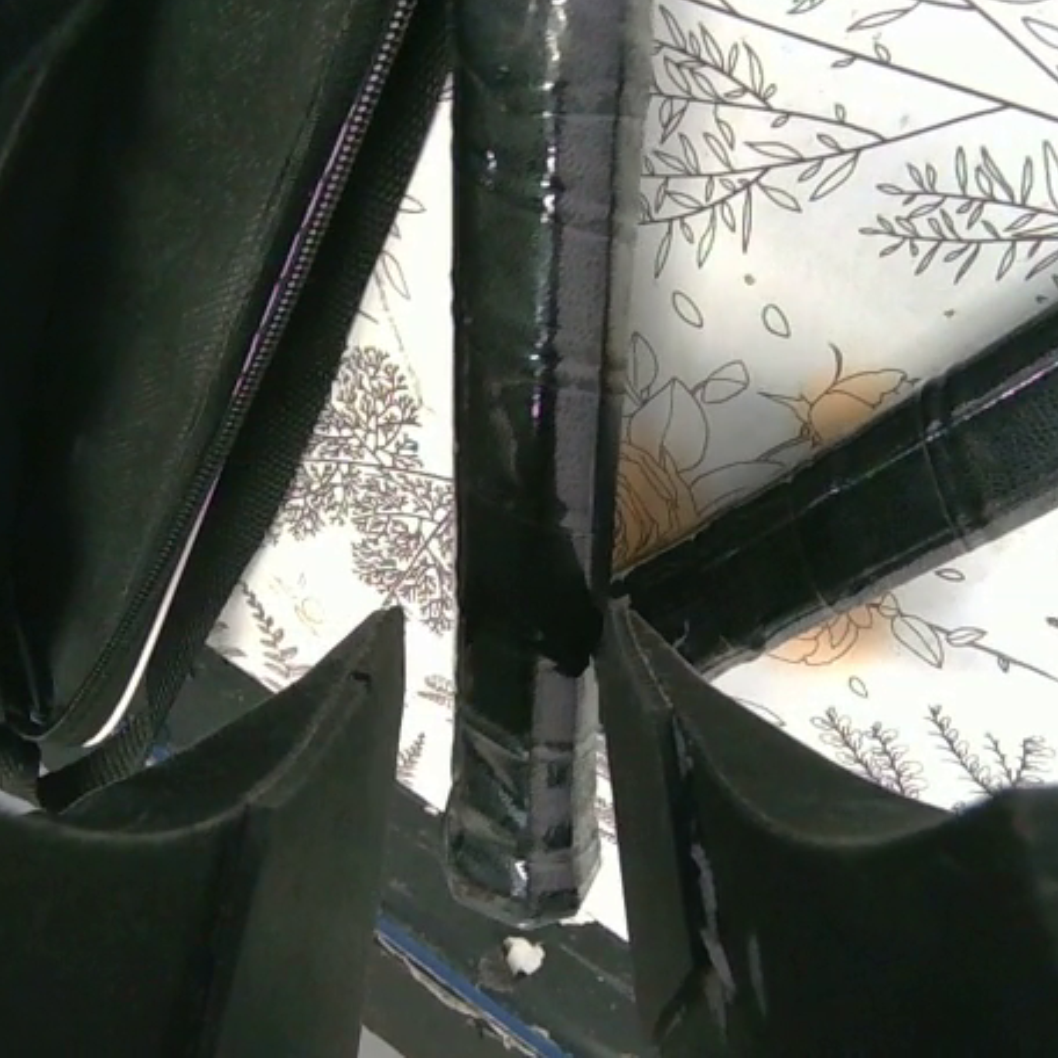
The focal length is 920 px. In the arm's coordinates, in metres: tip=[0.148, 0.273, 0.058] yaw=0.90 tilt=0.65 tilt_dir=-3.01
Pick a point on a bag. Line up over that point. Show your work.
Bag: pixel (84, 182)
Going straight down, the gripper lands at: (502, 628)
Error right in the picture ≈ -0.104 m
Error up in the picture ≈ 0.063 m
Picture right, in the arm's axes = (cos(yaw), sin(yaw)) = (cos(0.90), sin(0.90)) = (0.622, 0.783)
Picture up, in the arm's axes = (-sin(yaw), cos(yaw)) = (-0.783, 0.622)
Move = error right × picture right + error up × picture up = -0.104 × (0.622, 0.783) + 0.063 × (-0.783, 0.622) = (-0.114, -0.042) m
New position = tip + move = (0.148, 0.273) + (-0.114, -0.042) = (0.034, 0.231) m
Distance to move = √((-0.114)² + (-0.042)²) = 0.121 m
Lined up before the move (within 0.02 m)? 0.121 ≥ 0.02, so no
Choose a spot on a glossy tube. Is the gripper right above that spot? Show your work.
Glossy tube: pixel (553, 15)
Going straight down, the gripper lands at: (502, 628)
Error right in the picture ≈ 0.007 m
Error up in the picture ≈ 0.088 m
Picture right, in the arm's axes = (cos(yaw), sin(yaw)) = (cos(0.90), sin(0.90)) = (0.622, 0.783)
Picture up, in the arm's axes = (-sin(yaw), cos(yaw)) = (-0.783, 0.622)
Move = error right × picture right + error up × picture up = 0.007 × (0.622, 0.783) + 0.088 × (-0.783, 0.622) = (-0.065, 0.060) m
New position = tip + move = (0.148, 0.273) + (-0.065, 0.060) = (0.083, 0.333) m
Distance to move = √((-0.065)² + 0.060²) = 0.088 m
Lined up (within 0.02 m)? 0.088 ≥ 0.02, so no
